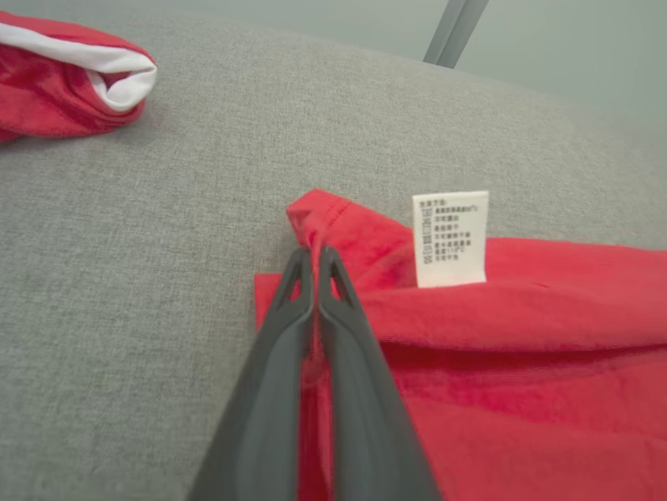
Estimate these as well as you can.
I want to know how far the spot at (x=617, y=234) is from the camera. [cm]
~22.8 centimetres
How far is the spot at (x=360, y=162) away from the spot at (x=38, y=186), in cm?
~16.6 centimetres
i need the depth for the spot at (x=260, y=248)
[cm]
~15.1 centimetres
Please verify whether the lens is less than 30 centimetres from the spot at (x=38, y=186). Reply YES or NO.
YES
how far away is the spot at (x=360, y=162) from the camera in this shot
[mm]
~204 millimetres
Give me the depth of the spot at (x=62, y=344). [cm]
~10.9 centimetres
